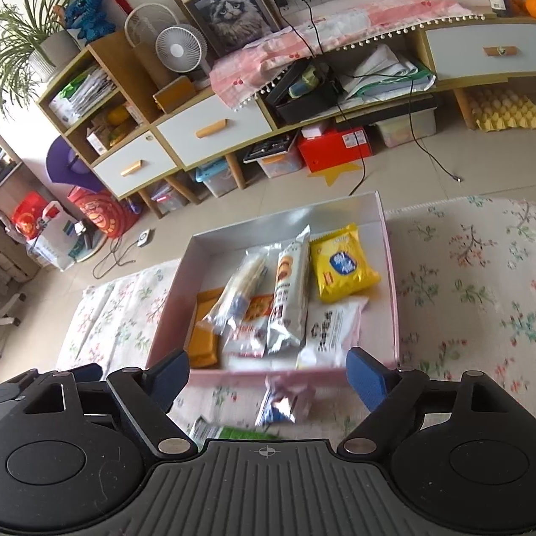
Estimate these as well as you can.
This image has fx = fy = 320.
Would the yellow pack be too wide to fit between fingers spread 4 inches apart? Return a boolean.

False

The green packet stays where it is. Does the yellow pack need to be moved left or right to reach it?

Left

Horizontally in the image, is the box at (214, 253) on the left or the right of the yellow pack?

Left

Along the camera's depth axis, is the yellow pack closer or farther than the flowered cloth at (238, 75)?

Closer

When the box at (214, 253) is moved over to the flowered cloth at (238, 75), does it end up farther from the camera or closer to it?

Farther

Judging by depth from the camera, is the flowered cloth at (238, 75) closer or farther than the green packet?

Farther

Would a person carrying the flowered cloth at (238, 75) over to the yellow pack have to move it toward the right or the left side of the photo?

Right

